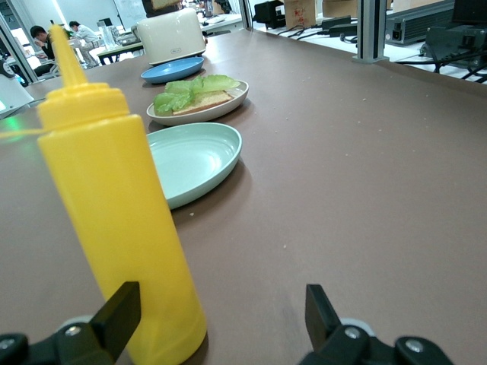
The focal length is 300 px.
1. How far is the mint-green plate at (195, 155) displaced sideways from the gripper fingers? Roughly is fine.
Left by 5 cm
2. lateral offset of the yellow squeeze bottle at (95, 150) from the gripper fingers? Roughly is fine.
Left by 5 cm
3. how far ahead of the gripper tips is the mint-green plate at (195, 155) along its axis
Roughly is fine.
24 cm
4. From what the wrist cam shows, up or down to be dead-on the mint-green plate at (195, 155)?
Up
